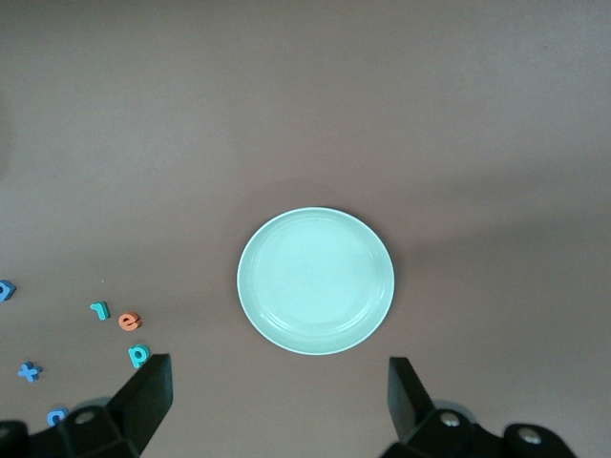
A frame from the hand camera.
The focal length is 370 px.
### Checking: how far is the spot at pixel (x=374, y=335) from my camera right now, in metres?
0.500 m, roughly.

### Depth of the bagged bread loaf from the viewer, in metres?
I'd need a view that shows the bagged bread loaf, and this one doesn't.

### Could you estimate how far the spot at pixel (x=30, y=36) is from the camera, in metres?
Around 0.436 m.

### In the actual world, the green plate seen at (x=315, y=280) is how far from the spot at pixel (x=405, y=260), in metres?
Looks like 0.118 m.

